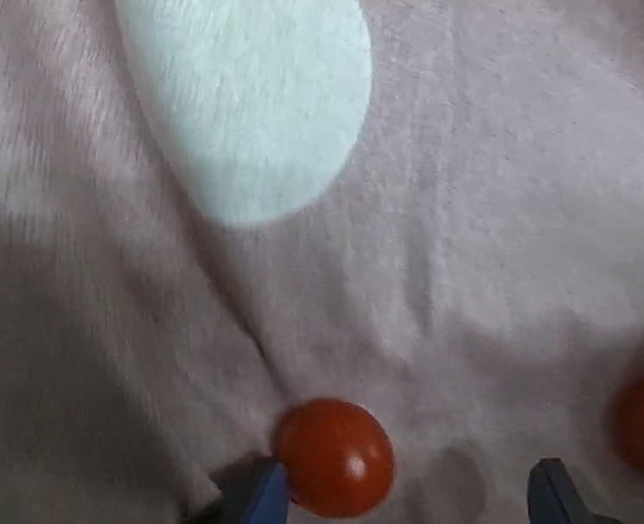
[request] farther from camera: the pink spotted blanket seen at <501, 135> or the spot at <39, 28>?
[reply] the pink spotted blanket seen at <501, 135>
[request] Which lies at a shorter distance from the camera: the spot at <239, 32> or the spot at <615, 94>?
[reply] the spot at <239, 32>
[request] Using depth, how far is the spot at <117, 340> from the pink spotted blanket seen at <501, 135>, in millimetres? Spell it out.
[reply] one hundred six millimetres
[request] Give the depth of the spot at <117, 340> relative to the camera. Use millimetres. Spell it out.
[reply] ninety-six millimetres
[request] Estimate how far the spot at <239, 32> lies from the spot at <639, 72> in the physical scene. Use millimetres. Spell it out.
[reply] one hundred thirty-nine millimetres
[request] Determine whether the spot at <455, 170> is located at a distance greater than 80 millimetres from the camera. Return a boolean.
[reply] true
[request] Estimate, in the real 3D scene, the distance from the spot at <39, 28> to the spot at <413, 393>. Use millimetres. Spell it out.
[reply] one hundred twenty-two millimetres
[request] How much distance separates the camera from the spot at <413, 393>, in millimetres? Spell it out.
[reply] one hundred twenty-nine millimetres
